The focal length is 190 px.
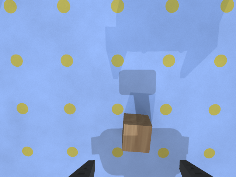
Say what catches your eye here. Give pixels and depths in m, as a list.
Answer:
- block (136,133): 0.171 m

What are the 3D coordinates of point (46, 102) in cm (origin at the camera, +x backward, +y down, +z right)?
(-19.6, 1.5, -7.6)

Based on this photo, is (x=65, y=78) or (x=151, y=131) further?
(x=65, y=78)

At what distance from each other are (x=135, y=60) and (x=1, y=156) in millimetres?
186

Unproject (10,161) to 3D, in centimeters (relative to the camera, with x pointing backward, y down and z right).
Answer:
(-21.3, 8.4, -12.3)

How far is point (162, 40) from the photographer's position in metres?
0.180

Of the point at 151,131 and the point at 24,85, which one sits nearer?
the point at 151,131

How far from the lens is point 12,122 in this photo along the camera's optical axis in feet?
0.663

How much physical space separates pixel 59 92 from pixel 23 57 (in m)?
0.049

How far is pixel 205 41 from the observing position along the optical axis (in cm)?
17.9

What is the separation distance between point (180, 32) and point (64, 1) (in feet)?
0.372

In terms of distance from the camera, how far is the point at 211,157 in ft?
0.678

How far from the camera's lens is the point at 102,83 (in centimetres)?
19.0

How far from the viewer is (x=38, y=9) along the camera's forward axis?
176 millimetres

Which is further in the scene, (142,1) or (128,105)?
(128,105)

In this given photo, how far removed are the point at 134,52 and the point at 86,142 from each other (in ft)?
0.364

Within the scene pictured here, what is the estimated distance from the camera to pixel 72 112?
0.650 feet

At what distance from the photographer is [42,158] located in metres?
0.211
